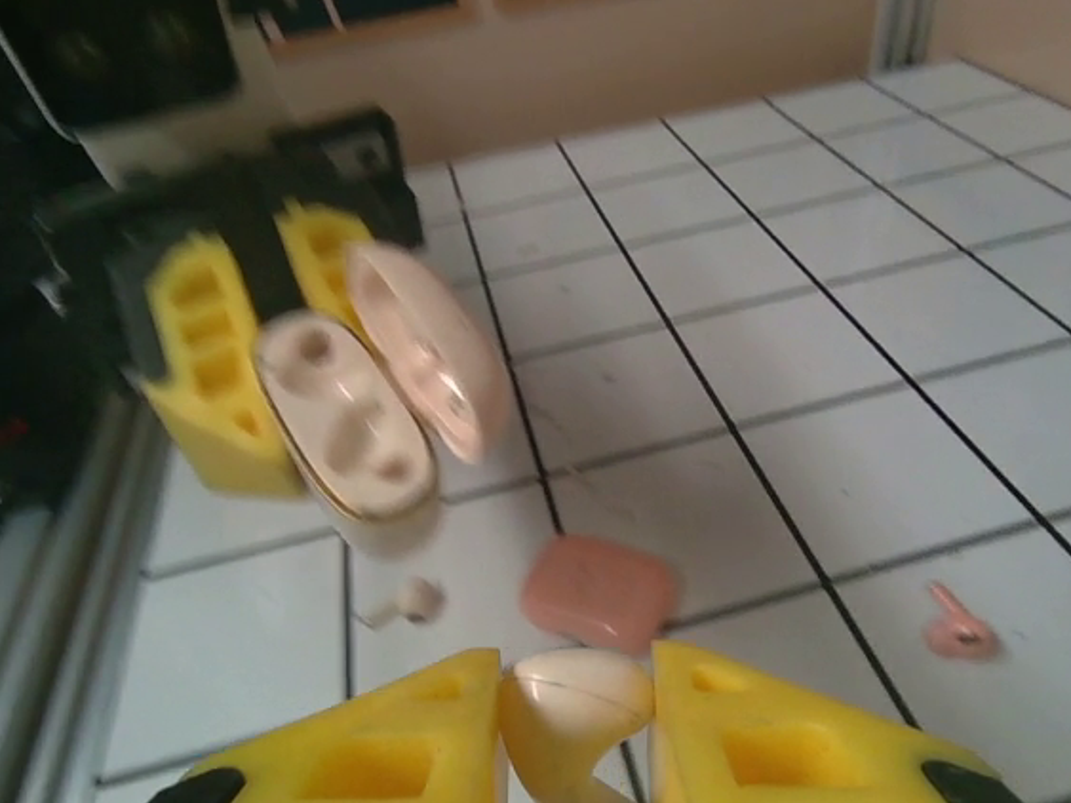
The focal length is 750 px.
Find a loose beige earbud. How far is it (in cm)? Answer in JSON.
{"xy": [408, 602], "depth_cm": 32.7}
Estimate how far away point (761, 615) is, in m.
0.304
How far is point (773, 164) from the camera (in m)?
0.601
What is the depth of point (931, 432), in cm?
36.7
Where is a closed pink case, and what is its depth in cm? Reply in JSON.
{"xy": [602, 588], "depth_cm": 30.0}
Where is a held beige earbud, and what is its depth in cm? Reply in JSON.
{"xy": [579, 718], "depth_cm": 8.3}
